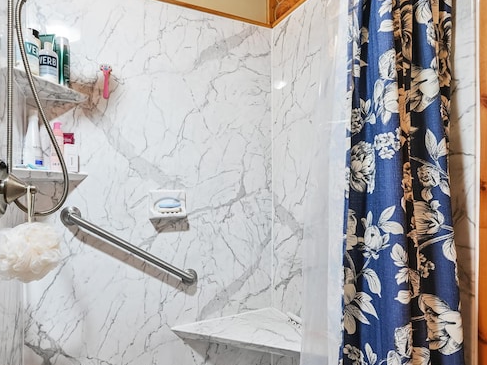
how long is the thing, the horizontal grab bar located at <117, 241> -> approximately 48.1 cm
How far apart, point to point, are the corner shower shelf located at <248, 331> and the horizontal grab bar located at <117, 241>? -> approximately 53.4 cm
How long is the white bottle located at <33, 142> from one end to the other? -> approximately 16.7 cm
